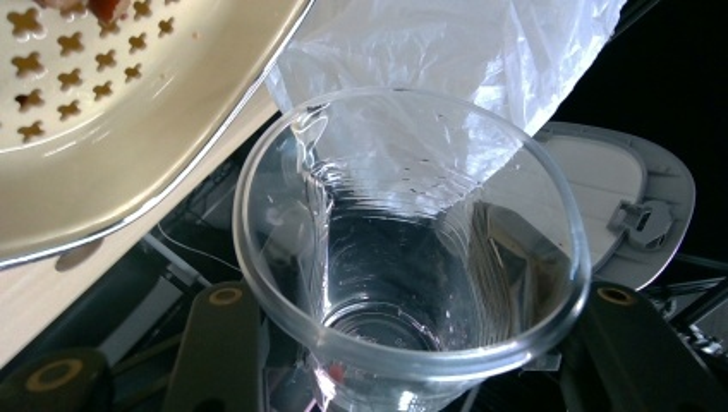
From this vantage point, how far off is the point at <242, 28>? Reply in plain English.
Approximately 263 mm.
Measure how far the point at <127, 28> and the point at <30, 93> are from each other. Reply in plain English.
~60 mm
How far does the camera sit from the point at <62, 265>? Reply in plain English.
Roughly 273 mm.
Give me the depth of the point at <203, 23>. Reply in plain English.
The depth is 252 mm.
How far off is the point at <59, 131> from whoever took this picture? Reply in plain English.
Around 209 mm.
